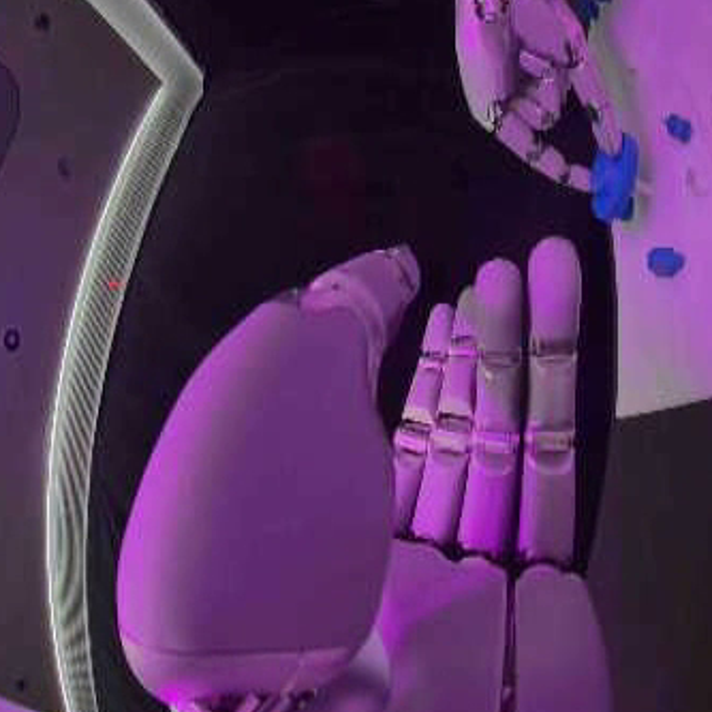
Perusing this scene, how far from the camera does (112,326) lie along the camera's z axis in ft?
3.524

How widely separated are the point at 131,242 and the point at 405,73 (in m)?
1.386

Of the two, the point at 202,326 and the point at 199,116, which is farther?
the point at 199,116

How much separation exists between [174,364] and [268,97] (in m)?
1.060

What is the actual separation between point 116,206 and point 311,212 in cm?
112.1

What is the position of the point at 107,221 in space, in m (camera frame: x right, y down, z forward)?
(-1.234, -0.550, 1.090)

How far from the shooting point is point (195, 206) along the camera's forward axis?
3.604 feet

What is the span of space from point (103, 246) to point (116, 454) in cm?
80.3

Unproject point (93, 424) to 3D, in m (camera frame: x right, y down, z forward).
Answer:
(-1.175, 0.236, 0.975)

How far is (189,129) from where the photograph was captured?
52.34 inches

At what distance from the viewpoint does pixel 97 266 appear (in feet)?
3.427

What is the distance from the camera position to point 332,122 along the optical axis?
3.209ft

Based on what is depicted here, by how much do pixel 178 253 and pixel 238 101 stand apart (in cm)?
74.6

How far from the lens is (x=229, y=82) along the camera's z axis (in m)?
1.333

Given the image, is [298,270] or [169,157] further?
[169,157]

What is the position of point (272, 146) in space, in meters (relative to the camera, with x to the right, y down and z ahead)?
(-0.333, -0.677, 1.042)

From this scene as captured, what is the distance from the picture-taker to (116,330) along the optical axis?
108.4 cm

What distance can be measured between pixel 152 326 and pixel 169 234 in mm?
356

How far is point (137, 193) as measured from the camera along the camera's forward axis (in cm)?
119.6

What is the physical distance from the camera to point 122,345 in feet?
3.415
